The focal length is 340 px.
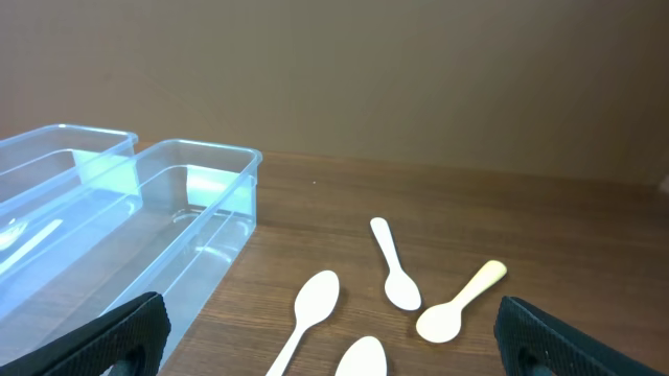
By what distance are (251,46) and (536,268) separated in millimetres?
514

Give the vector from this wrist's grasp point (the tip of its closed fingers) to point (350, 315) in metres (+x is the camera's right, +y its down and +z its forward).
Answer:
(0.018, 0.087, 0.225)

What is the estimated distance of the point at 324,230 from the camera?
1.428 feet

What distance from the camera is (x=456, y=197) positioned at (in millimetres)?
528

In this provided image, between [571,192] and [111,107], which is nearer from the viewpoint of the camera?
[571,192]

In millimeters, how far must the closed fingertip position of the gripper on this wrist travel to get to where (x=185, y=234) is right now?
189

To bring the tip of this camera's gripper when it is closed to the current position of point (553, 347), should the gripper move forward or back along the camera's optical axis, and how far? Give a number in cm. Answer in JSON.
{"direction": "back", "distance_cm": 2.4}

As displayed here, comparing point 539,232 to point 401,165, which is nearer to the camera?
point 539,232

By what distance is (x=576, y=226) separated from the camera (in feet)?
1.58

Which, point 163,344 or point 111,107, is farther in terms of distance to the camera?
point 111,107

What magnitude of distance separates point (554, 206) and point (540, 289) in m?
0.21

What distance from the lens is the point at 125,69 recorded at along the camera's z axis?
58.5 centimetres

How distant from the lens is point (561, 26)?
495mm

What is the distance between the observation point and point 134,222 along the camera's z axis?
419 millimetres

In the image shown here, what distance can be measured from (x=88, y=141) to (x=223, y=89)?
228mm

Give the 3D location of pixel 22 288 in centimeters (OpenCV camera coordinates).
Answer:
(-28.8, 9.5, 31.3)

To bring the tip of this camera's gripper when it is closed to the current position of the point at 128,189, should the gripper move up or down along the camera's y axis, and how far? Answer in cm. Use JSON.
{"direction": "up", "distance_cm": 3.2}

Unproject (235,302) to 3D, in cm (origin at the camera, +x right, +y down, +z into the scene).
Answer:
(-9.2, 11.1, 32.5)

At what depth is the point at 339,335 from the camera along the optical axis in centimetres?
30.0

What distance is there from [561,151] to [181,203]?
2.059ft

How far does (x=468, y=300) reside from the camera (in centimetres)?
33.6

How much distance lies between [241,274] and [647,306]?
428mm

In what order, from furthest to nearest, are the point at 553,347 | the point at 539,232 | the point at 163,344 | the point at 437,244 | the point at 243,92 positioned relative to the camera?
the point at 243,92
the point at 539,232
the point at 437,244
the point at 163,344
the point at 553,347

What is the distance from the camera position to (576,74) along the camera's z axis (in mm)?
527

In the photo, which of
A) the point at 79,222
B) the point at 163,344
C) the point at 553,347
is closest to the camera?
the point at 553,347

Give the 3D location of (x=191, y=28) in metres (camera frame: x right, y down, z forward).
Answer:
(-0.224, -0.254, 0.540)

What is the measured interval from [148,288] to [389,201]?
0.36 meters
